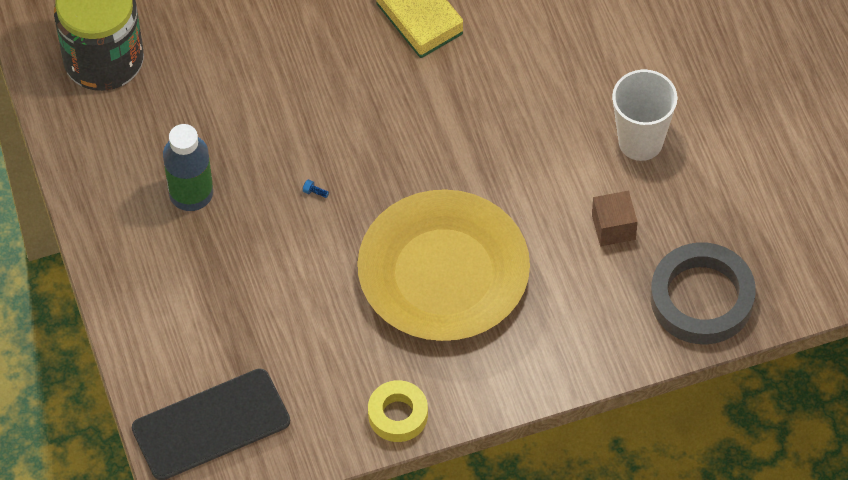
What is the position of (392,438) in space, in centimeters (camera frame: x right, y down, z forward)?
(-3.3, 20.6, 343.7)

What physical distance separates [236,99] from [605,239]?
442mm

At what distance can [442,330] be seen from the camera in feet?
11.449

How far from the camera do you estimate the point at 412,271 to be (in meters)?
3.537

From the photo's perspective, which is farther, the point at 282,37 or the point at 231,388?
the point at 282,37

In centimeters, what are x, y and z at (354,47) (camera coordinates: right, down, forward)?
(-7.7, -21.4, 368.1)

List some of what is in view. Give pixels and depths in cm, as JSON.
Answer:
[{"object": "plate", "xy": [443, 265], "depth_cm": 354.0}]

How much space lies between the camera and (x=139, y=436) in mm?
3440

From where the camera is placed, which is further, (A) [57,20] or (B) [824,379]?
(B) [824,379]

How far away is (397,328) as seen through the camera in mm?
3485

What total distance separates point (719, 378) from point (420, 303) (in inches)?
32.53

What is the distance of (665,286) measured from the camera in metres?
3.503

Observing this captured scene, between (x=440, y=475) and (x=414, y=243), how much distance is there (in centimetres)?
69.2

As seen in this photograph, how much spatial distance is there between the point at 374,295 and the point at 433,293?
0.064 meters

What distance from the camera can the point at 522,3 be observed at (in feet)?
12.162

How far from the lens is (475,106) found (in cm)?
364.2

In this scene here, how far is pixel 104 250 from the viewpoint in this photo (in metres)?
3.558

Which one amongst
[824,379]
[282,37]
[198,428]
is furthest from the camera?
[824,379]
